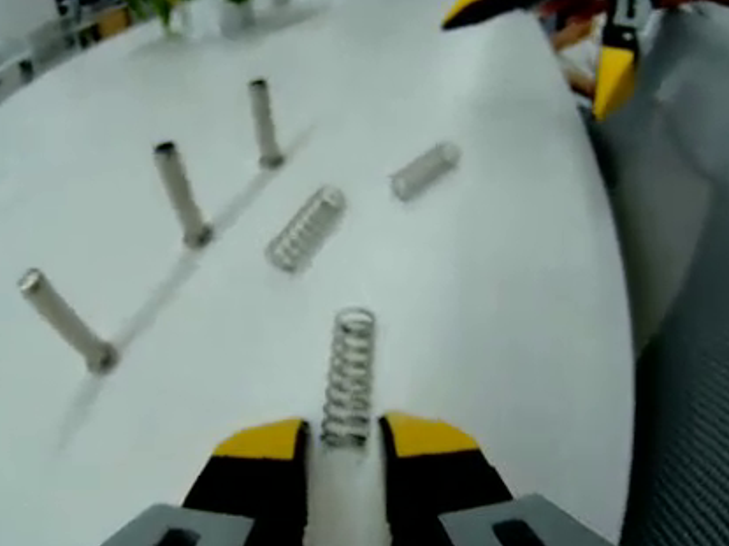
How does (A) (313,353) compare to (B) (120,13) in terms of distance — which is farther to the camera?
(B) (120,13)

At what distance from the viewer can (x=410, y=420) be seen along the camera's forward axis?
0.108 m

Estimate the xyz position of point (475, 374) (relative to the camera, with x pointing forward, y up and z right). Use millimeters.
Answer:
(137, -40, 43)

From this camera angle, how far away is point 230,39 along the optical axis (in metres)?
0.493

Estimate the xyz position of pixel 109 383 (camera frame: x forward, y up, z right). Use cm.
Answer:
(12.9, -5.0, -10.8)

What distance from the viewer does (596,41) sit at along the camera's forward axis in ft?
2.416

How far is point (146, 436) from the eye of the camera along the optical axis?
116 mm

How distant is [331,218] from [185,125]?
0.190 meters

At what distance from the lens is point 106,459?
0.107 meters

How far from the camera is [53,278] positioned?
0.166 metres

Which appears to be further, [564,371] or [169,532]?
[564,371]

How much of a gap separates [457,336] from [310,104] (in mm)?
237

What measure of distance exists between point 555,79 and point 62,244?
0.506 m

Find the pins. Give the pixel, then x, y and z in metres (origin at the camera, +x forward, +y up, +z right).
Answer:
(180, 192), at (0.158, 0.037, -0.087)

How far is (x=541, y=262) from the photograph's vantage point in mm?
174

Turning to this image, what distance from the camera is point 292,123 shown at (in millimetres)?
270

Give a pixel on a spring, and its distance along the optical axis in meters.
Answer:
(352, 374), 0.136 meters

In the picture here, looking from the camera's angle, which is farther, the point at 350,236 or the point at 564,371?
the point at 350,236

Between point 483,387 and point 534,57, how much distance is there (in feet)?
1.581
